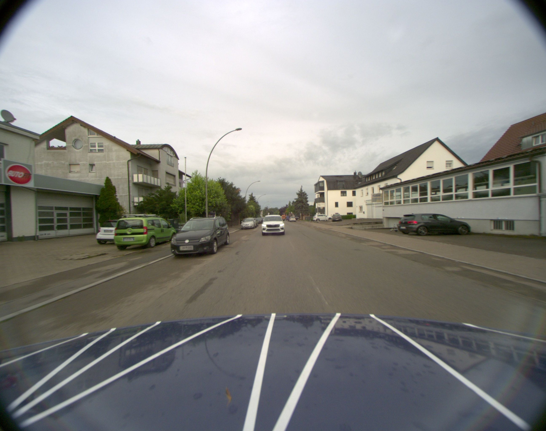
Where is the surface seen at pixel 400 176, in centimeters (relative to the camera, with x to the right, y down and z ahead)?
(1875, -604, 2842)

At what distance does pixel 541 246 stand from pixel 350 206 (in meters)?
41.4

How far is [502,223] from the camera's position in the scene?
11.5 m

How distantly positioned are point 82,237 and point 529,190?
104 feet

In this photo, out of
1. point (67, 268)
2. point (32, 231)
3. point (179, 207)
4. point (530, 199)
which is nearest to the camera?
point (67, 268)

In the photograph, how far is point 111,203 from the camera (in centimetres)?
1720

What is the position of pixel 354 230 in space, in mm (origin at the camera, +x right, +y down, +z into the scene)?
(8130, 1295, 19409)

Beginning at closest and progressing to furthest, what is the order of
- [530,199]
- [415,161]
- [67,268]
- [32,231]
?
[67,268]
[530,199]
[32,231]
[415,161]

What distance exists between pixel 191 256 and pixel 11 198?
14.1 metres

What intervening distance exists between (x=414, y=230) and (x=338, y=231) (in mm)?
7469

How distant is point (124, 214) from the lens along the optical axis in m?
18.2

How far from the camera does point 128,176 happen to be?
73.8 feet

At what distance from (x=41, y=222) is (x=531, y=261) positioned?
2608 cm

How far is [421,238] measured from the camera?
12.4m

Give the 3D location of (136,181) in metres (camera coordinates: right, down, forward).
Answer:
(-16.31, -4.32, 22.71)

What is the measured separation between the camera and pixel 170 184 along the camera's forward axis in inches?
1128

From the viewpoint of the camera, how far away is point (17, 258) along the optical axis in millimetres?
8445

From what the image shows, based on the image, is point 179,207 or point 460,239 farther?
point 179,207

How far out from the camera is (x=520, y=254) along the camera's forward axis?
7.17 m

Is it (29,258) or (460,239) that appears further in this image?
(460,239)

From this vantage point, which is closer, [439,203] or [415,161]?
[439,203]

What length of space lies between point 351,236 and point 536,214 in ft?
30.7

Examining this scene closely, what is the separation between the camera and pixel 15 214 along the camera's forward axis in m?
12.1
